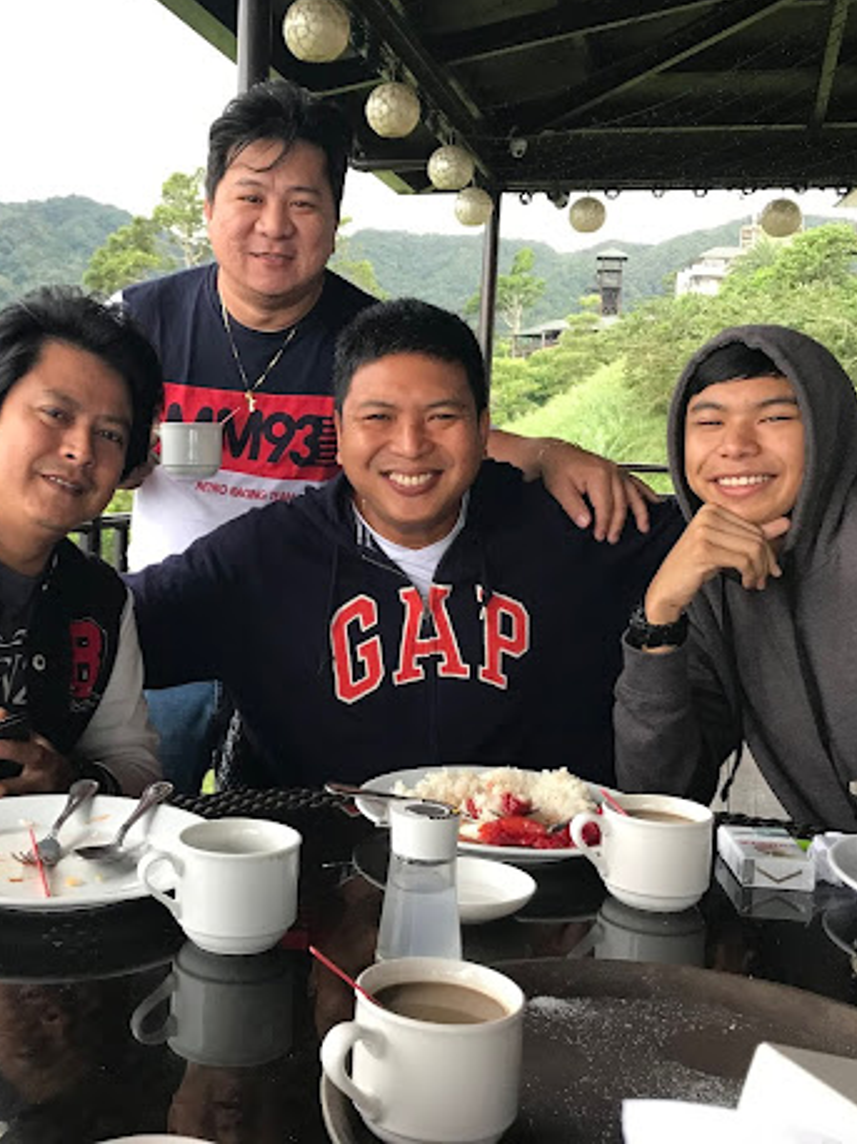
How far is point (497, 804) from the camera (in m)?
1.34
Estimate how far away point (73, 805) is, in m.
1.21
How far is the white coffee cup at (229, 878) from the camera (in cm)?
97.4
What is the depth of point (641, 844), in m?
1.11
